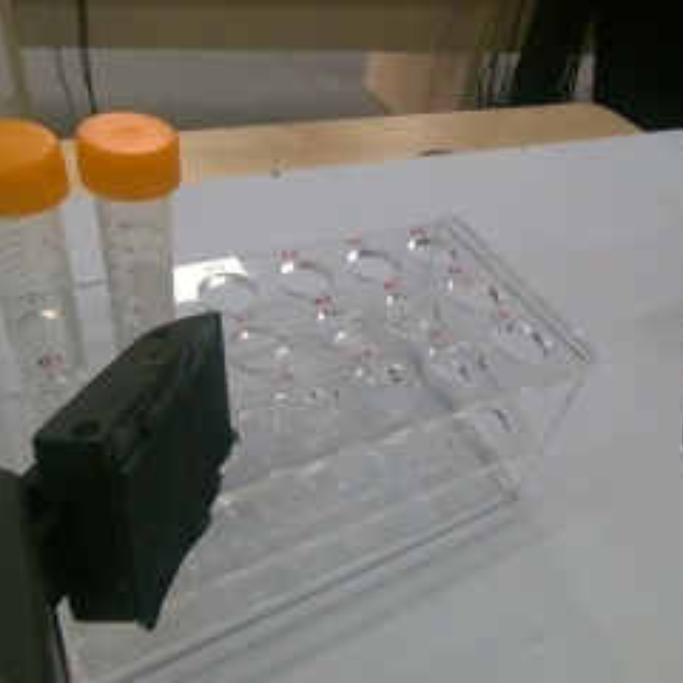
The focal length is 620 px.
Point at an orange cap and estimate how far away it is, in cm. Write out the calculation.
Location: (129, 163)
Edges: (77, 162), (176, 151)
Span in the image = √((176 - 77)² + (162 - 151)²) = 100 px
True span ≈ 2.0 cm
Depth = focal length · true span / span in the image = 620 · 2.0 / 100 = 12.4 cm
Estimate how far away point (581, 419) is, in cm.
26.6
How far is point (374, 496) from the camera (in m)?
0.20
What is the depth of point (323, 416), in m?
0.15
